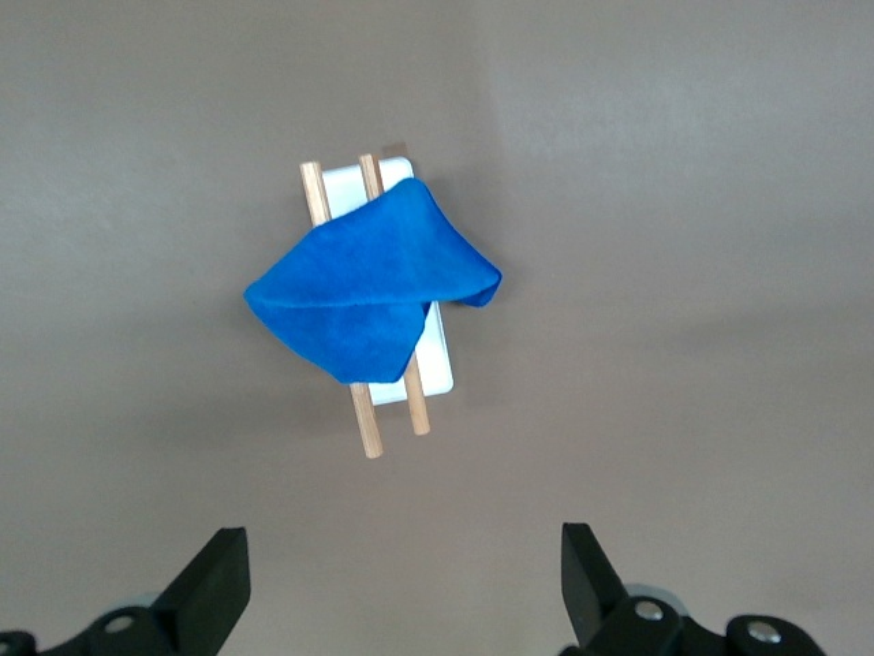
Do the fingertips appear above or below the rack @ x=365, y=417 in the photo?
In the photo, the fingertips are below the rack @ x=365, y=417.

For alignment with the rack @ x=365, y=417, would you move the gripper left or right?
Easy: left.

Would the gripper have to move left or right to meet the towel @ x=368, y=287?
My answer: left.

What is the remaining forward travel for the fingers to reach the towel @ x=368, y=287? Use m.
That'd be 0.248 meters.

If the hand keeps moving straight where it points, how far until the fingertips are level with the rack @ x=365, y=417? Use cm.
27.1 centimeters along the approach axis.

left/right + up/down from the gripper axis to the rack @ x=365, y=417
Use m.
It's 0.053 meters left and 0.030 meters down.

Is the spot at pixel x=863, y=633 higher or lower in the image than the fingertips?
The spot at pixel x=863, y=633 is lower in the image.

